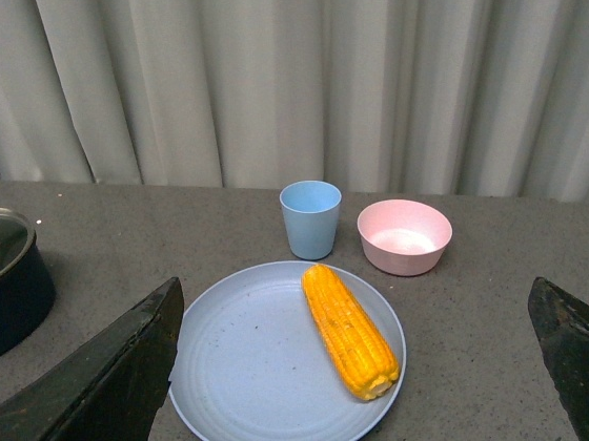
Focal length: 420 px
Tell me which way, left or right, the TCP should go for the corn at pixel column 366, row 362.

From what I can see, right.

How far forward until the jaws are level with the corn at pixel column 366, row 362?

Something like 16.1 cm.

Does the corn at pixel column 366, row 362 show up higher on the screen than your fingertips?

No.

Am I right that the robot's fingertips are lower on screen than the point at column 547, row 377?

No.

